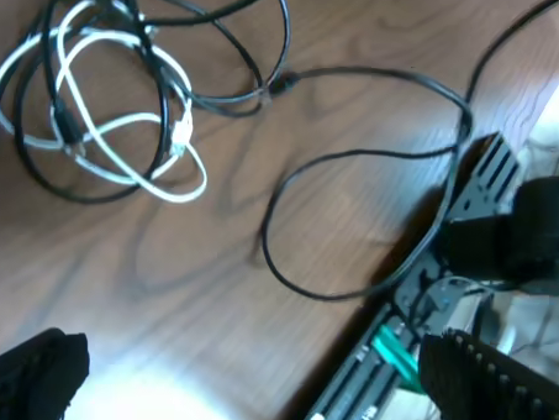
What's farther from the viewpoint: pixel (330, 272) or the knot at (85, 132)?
I think pixel (330, 272).
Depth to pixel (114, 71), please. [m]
It's about 0.297 metres away.
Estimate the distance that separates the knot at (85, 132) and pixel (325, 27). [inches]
My estimate is 10.8 inches.
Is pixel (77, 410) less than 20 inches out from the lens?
Yes
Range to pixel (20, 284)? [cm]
Looks like 24.1 centimetres.
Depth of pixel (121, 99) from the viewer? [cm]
The camera is 29.6 centimetres from pixel (121, 99).
